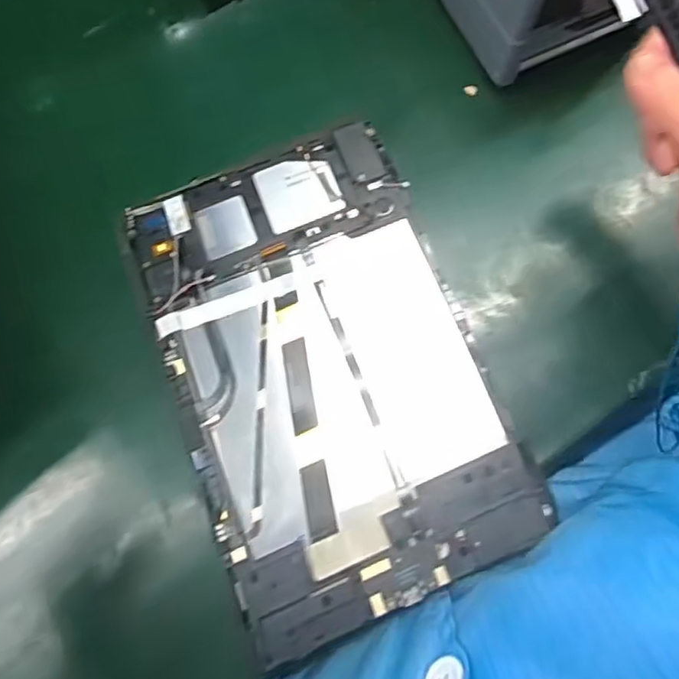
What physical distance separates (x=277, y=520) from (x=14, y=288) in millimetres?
235

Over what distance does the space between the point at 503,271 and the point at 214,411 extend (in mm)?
171

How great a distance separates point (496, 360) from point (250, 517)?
0.467ft

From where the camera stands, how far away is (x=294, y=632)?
0.295 m

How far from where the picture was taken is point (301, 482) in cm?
30.9

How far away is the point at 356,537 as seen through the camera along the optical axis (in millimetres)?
297

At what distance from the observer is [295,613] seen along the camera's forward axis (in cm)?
29.6

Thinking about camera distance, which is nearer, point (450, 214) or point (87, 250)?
point (450, 214)

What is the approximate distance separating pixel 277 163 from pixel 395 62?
0.374ft

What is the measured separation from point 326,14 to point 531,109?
0.151 m

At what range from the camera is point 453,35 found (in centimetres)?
36.9

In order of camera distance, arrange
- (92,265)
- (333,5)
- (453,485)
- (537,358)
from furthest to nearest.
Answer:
(92,265)
(333,5)
(537,358)
(453,485)

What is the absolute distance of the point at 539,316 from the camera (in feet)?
1.088

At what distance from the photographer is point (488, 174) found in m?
0.352

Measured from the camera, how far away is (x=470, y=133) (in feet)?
1.176

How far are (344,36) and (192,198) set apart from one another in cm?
15.1

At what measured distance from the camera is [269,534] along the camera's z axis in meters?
0.304

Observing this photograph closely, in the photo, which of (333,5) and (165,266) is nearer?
(165,266)

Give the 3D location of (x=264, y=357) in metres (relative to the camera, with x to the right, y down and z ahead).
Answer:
(-0.035, 0.005, 0.322)

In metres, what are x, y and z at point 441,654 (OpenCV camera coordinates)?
(0.044, 0.122, 0.260)

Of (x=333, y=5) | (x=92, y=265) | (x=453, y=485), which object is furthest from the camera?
(x=92, y=265)

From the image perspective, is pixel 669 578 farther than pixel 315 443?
No

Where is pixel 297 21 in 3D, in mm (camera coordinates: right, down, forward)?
(-27, -214, 388)
